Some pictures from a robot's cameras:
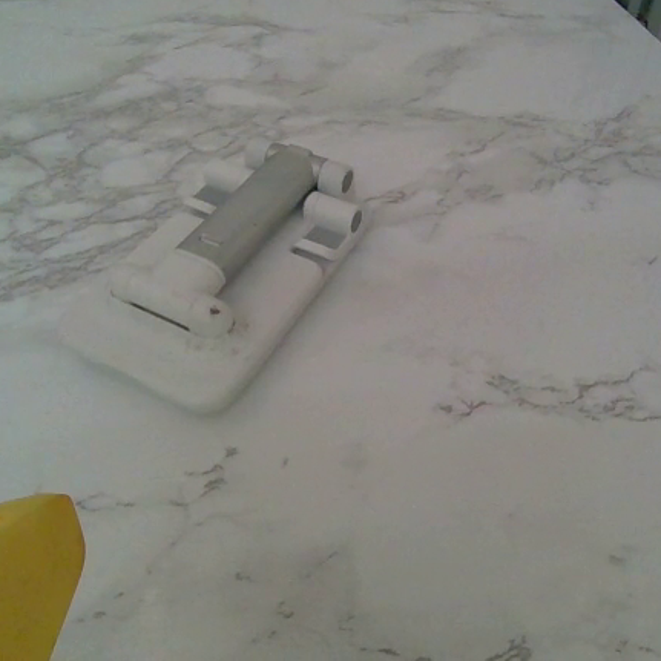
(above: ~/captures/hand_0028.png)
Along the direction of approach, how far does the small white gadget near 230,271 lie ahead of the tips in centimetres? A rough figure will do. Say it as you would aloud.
eleven centimetres

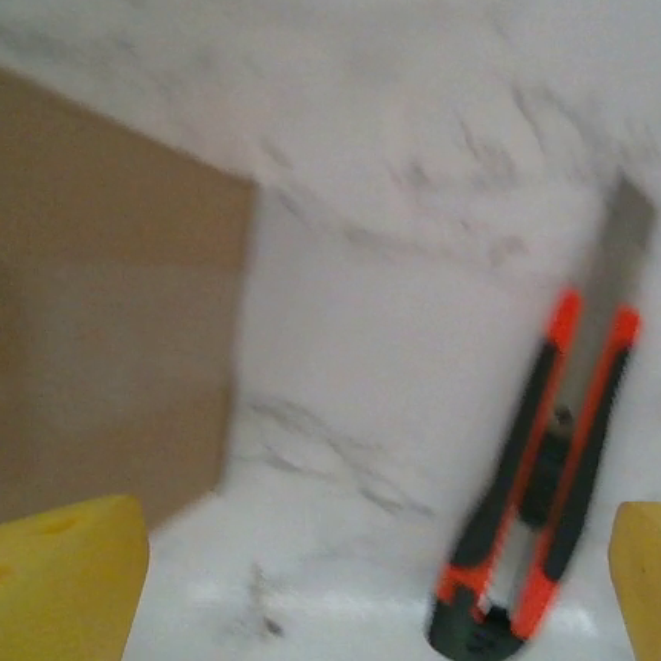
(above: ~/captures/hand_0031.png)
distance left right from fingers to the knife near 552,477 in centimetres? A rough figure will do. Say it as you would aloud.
six centimetres right

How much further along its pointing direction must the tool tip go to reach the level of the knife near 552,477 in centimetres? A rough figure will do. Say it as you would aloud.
ten centimetres

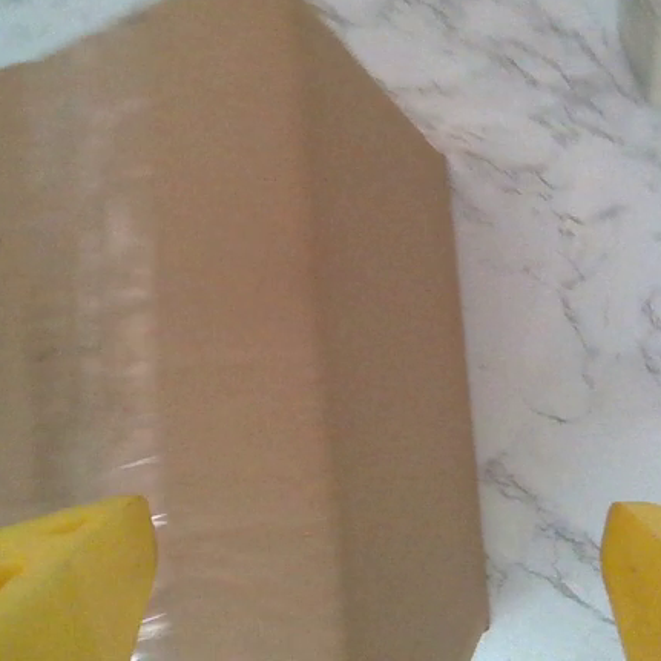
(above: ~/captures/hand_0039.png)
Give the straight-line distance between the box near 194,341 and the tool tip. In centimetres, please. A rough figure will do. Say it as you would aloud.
eight centimetres

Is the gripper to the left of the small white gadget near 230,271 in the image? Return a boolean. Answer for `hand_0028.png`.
false

